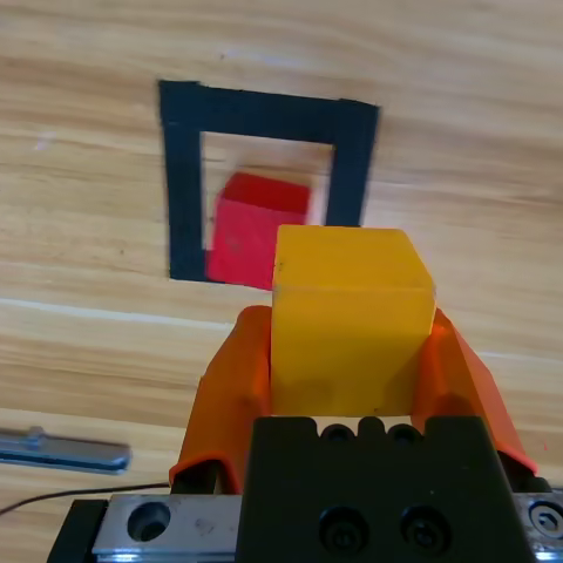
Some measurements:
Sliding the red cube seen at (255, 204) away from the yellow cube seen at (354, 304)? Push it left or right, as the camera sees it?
left
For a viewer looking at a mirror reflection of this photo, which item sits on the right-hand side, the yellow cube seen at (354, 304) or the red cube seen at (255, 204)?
the red cube
